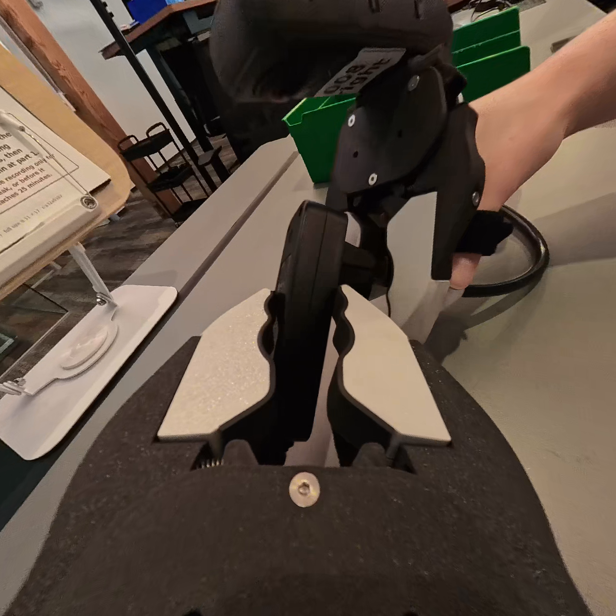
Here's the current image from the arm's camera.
What is the depth value of the point at (x=465, y=224)? Use a full sentence.
Answer:
The distance between the camera and the point at (x=465, y=224) comes out to 118 mm.
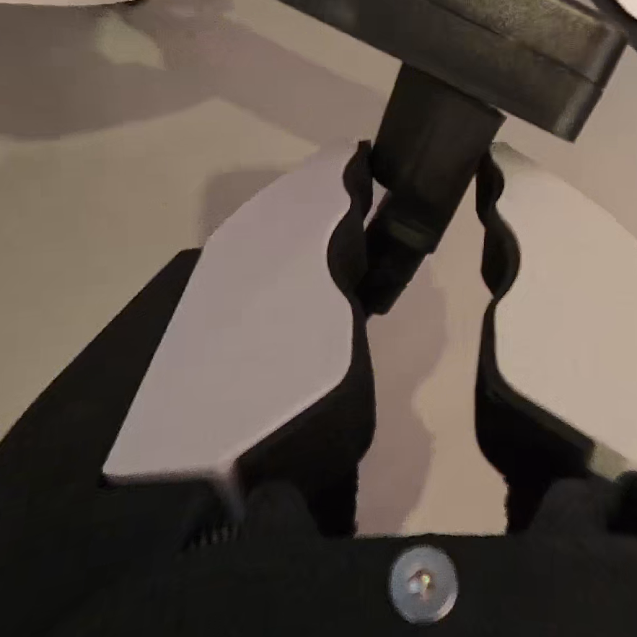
What is the depth value of the plug at (x=434, y=129)? Use a full sentence.
Answer:
The distance between the camera and the plug at (x=434, y=129) comes out to 113 mm.
